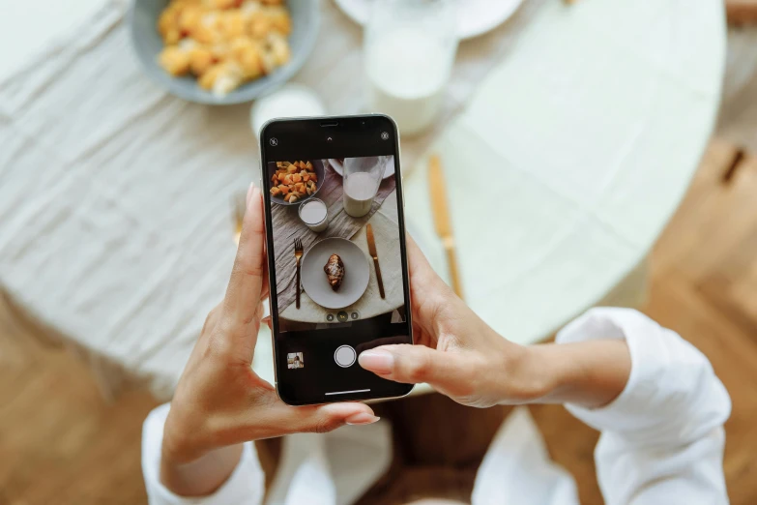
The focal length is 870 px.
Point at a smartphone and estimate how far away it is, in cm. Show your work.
Pixel: (333, 253)
Endpoints: (333, 117), (335, 399)
Apparent size = sqrt((335 - 333)**2 + (399 - 117)**2) = 282 px
True size ~ 14.3 cm
Depth = focal length * true size / apparent size = 870 * 14.3 / 282 = 44.1 cm
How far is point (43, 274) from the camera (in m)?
0.53
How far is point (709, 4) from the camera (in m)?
0.60
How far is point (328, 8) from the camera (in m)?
0.60
